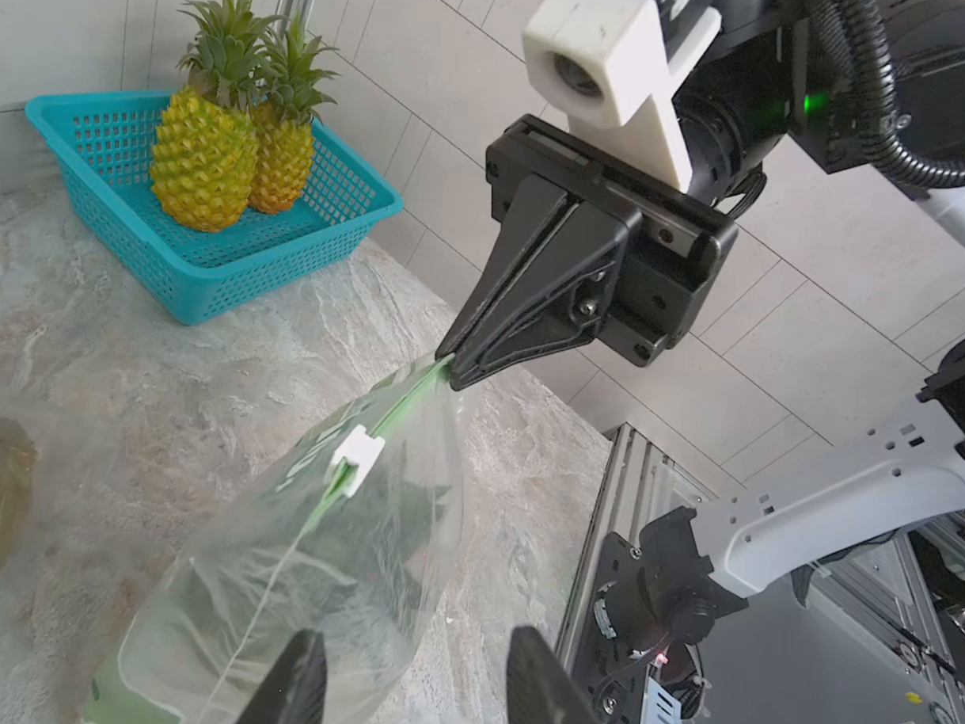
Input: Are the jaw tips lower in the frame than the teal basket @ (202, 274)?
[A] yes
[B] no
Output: A
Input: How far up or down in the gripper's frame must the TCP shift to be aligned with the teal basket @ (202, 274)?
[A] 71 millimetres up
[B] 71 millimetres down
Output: B
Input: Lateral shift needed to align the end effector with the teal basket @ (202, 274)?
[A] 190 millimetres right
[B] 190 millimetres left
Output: B
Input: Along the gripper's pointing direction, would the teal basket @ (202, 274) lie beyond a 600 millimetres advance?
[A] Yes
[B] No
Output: B
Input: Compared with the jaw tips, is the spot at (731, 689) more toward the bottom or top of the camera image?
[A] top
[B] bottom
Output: B
